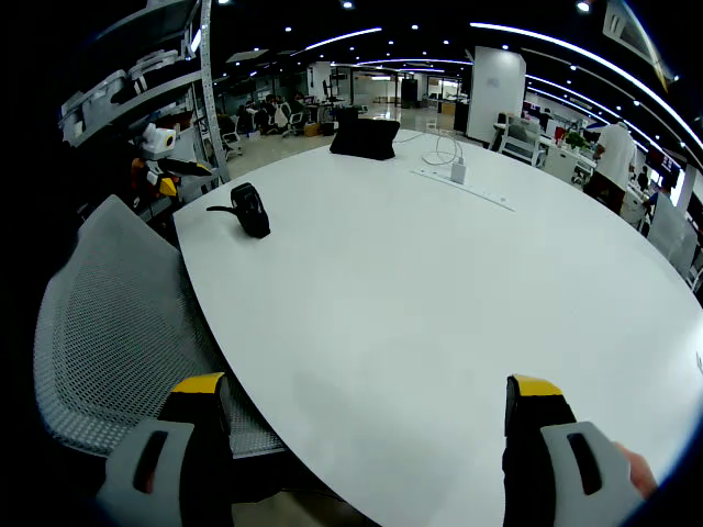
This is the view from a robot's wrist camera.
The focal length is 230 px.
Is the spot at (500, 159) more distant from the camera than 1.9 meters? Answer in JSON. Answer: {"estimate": false}
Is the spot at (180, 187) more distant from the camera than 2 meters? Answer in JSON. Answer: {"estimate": false}
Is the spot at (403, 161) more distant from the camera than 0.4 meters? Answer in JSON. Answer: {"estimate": true}
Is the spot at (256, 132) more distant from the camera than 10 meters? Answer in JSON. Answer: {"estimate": false}
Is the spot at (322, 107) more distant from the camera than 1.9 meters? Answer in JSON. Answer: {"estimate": true}
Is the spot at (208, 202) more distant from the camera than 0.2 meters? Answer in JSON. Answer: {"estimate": true}
